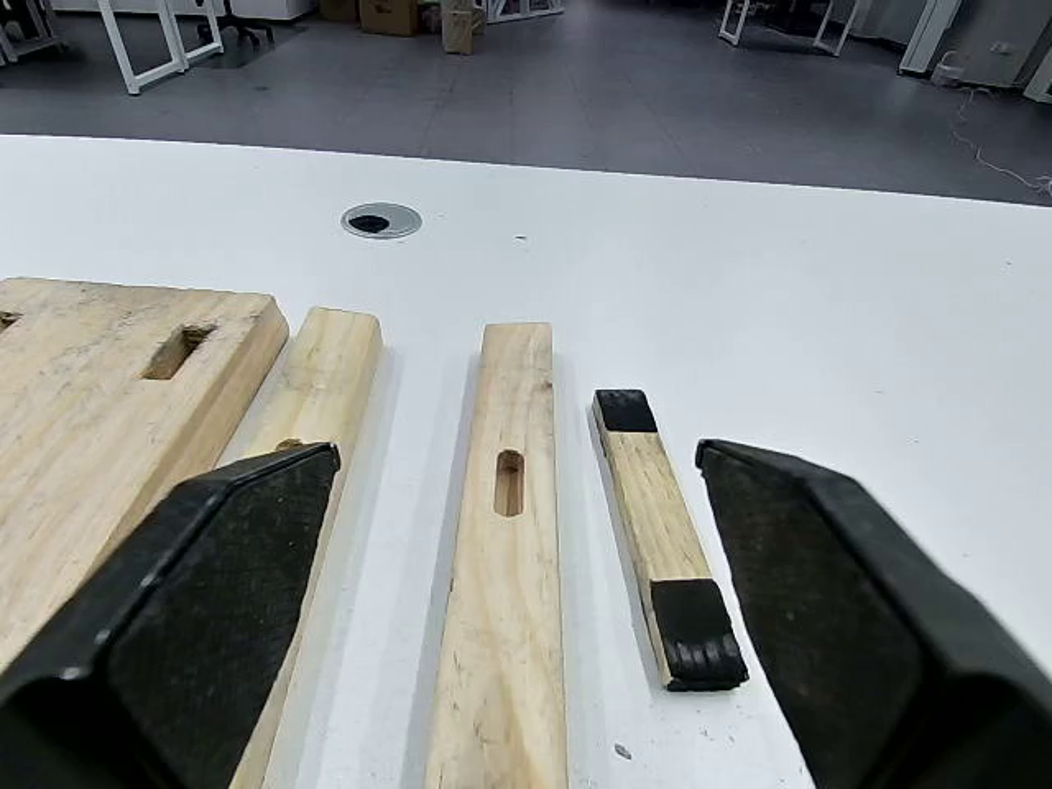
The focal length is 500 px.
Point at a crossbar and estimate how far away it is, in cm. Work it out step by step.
Location: (658, 512)
Edge pixels: (610, 389), (707, 691)
Span in the image = √((707 - 610)² + (691 - 389)²) = 317 px
True span ≈ 13.4 cm
Distance from the camera = focal length · true span / span in the image = 500 · 13.4 / 317 = 21.1 cm
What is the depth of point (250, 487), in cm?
7.4
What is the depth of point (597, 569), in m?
0.191
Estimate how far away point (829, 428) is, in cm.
25.5
